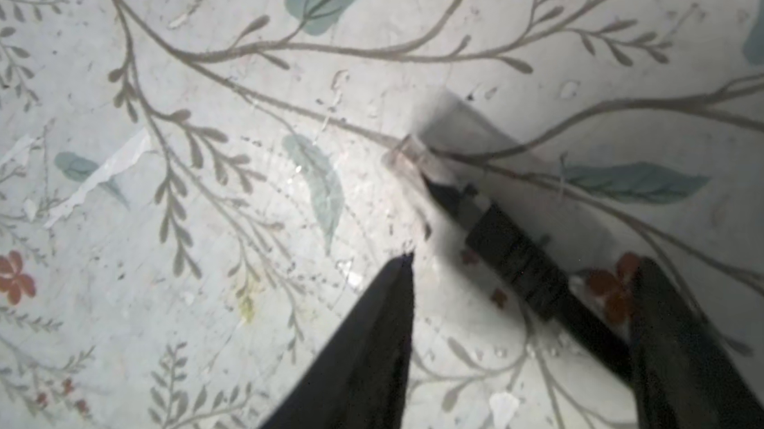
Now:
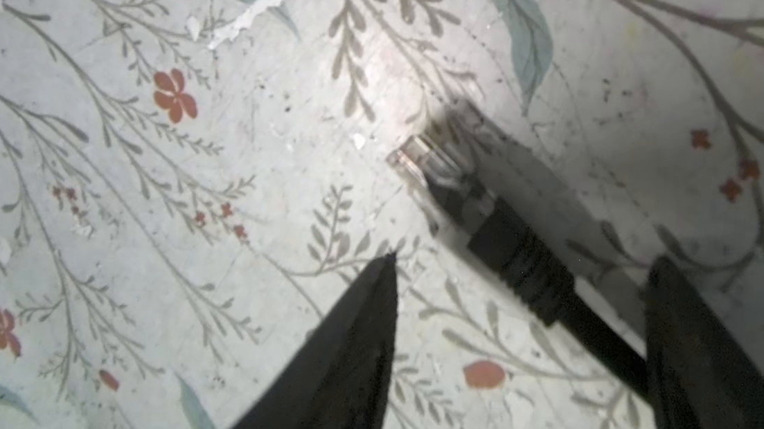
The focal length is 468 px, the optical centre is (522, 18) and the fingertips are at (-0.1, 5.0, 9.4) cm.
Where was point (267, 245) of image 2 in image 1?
[109, 416]
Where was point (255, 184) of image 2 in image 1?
[95, 355]
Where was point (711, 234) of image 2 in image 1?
[490, 340]
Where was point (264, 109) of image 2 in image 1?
[100, 279]
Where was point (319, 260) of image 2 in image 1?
[160, 423]
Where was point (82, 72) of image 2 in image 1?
out of view
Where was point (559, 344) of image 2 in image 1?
out of view
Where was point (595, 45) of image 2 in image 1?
[376, 186]
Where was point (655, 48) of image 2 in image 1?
[422, 184]
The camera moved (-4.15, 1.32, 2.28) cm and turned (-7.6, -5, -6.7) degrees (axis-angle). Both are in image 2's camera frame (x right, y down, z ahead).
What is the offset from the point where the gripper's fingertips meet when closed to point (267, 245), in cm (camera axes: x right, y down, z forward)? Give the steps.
Same point in image 1: (109, 416)
Lens distortion: small
Without the rotation = (109, 416) rotated by (7.6, 5, 6.7) degrees = (174, 258)
Shift in x = 174 − 267 = -93 px
Pixels from centre = 174 − 522 = -348 px
Depth = (focal length × move right − pixels from centre × move ahead) ÷ shift = (468 × (-4.15) − (-348) × 2.28) ÷ (-93) = (-1942.2 − (-793.44)) ÷ (-93) = -1148.76 ÷ (-93) = 12.4 cm
Right of the camera ≈ -6.8 cm
Down from the camera ≈ 5.6 cm
Offset = (right, down, depth) − fingertips = (-6.8, 5.6, 12.4) − (-0.1, 5.0, 9.4) = (-6.7, 0.6, 3.0) cm
Between the fingers? no
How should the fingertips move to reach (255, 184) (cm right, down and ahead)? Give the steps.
Same point in image 1: (95, 355)
Lens distortion: small
Without the rotation = (95, 355) rotated by (7.6, 5, 6.7) degrees = (163, 208)
Shift in x = 163 − 255 = -92 px
Pixels from centre = 163 − 522 = -359 px
Depth = (focal length × move right − pixels from centre × move ahead) ÷ shift = (468 × (-4.15) − (-359) × 2.28) ÷ (-92) = (-1942.2 − (-818.52)) ÷ (-92) = -1123.68 ÷ (-92) = 12.2 cm
Right of the camera ≈ -6.9 cm
Down from the camera ≈ 4.1 cm
Offset = (right, down, depth) − fingertips = (-6.9, 4.1, 12.2) − (-0.1, 5.0, 9.4) = (-6.8, -0.9, 2.8) cm
Between the fingers? no
